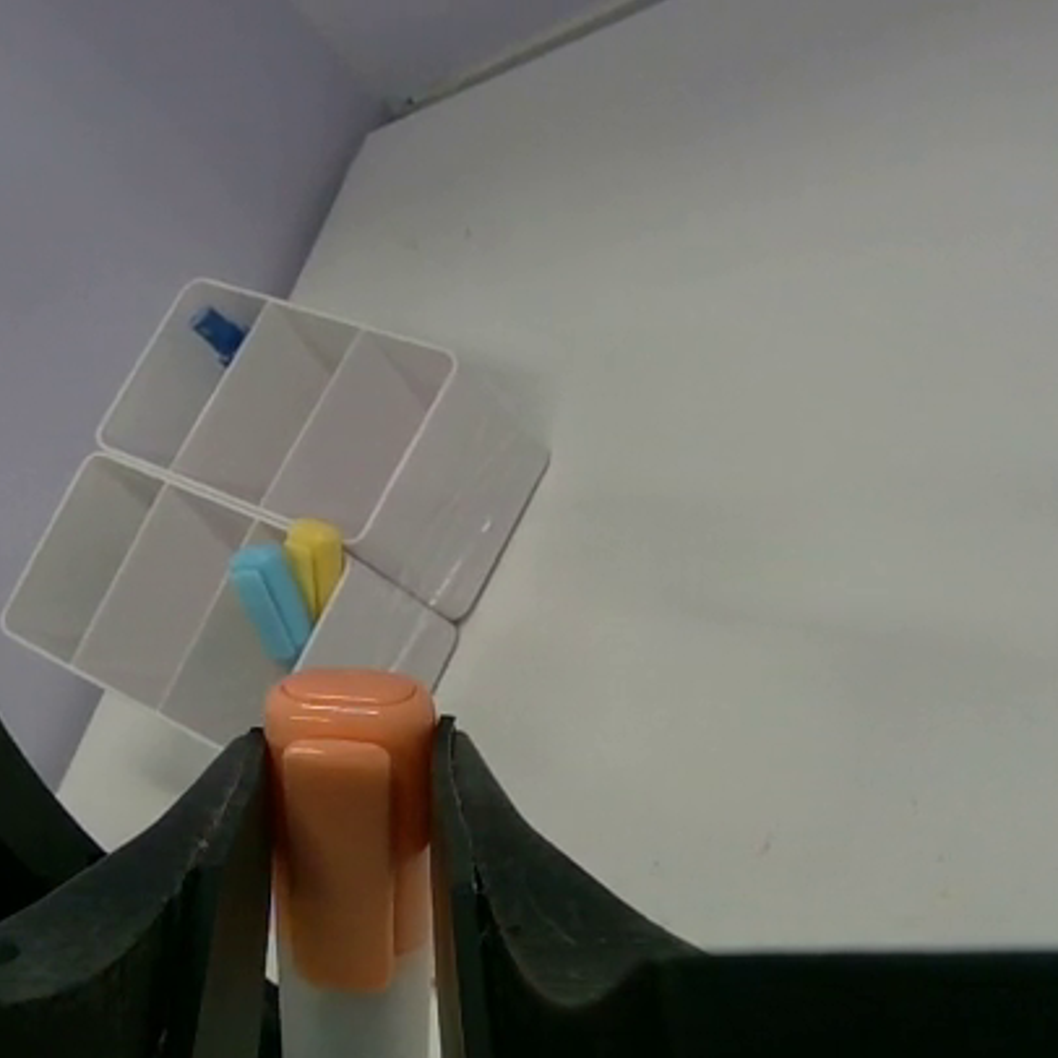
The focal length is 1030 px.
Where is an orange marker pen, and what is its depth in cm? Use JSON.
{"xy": [347, 733], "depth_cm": 13.7}
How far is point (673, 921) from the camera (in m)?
0.325
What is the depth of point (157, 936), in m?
0.081
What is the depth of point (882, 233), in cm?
38.2
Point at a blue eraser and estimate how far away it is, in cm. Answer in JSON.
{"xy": [209, 324], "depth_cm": 47.2}
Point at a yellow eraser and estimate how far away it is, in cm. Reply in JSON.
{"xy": [314, 545], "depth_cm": 40.1}
